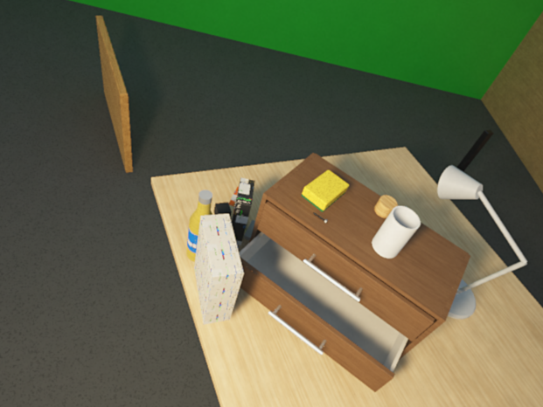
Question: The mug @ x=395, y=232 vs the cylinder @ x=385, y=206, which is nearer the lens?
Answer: The mug is closer.

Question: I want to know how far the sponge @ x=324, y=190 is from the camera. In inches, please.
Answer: I'd estimate 36.1 in.

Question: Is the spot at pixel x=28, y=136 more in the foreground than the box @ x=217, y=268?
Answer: nope

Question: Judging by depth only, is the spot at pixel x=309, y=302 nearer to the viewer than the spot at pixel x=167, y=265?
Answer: yep

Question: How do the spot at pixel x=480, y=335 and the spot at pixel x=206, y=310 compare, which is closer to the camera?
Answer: Should be the spot at pixel x=206, y=310.

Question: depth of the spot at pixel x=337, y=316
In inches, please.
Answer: About 38.8 in.

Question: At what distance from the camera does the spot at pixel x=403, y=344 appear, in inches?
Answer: That's 34.7 in.

